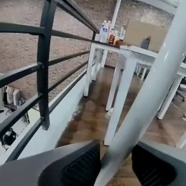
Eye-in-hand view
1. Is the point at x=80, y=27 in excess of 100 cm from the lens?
Yep
